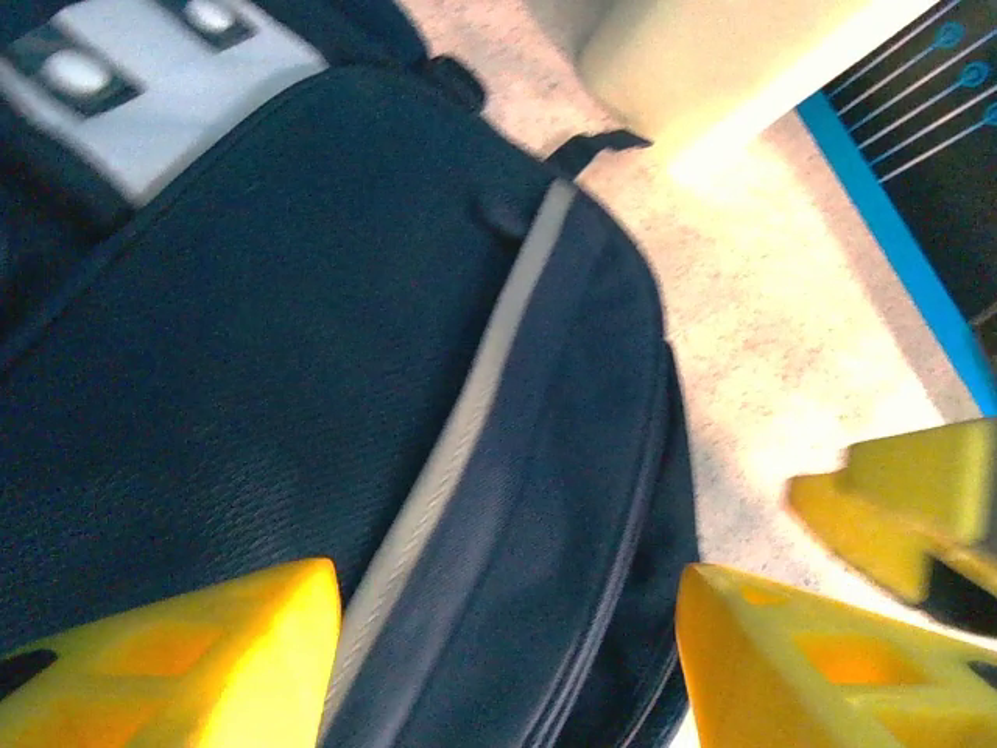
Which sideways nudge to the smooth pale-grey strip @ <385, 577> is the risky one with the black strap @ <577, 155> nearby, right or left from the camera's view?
right
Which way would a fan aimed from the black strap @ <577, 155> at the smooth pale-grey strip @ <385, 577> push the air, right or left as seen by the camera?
left
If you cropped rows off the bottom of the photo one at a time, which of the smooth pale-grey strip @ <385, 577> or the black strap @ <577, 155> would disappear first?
the smooth pale-grey strip
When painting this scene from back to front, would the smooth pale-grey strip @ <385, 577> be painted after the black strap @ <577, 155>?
yes
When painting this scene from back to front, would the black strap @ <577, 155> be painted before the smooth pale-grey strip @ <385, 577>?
yes
